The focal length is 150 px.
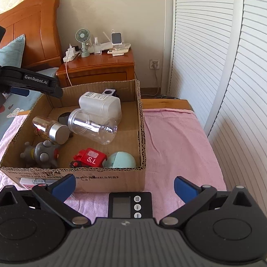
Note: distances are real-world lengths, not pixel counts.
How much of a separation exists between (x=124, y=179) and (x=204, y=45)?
72.4cm

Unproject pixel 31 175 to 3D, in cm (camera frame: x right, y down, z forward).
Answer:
(-15.7, 6.4, 19.1)

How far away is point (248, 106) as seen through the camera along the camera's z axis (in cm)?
35.5

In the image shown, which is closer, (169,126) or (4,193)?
(4,193)

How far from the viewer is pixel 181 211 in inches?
2.42

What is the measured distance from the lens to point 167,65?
1.206 metres

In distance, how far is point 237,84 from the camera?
15.40 inches

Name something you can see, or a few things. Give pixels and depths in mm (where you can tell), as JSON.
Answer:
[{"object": "cardboard box", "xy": [141, 123], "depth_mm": 241}, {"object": "timer", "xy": [129, 204], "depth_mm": 219}, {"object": "capsule bottle", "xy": [50, 128], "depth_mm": 264}, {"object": "clear jar", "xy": [91, 126]}]

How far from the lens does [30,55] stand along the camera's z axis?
2.708ft

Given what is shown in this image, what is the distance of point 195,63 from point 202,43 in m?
0.137

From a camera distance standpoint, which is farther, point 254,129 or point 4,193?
point 254,129

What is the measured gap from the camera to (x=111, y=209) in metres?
0.214

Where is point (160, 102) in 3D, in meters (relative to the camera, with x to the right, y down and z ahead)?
(0.074, -0.085, 0.415)

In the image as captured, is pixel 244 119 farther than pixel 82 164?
Yes

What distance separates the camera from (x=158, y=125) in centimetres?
34.9

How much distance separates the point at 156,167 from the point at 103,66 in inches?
28.48

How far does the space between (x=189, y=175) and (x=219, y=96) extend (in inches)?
16.01

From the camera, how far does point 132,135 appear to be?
0.304 meters
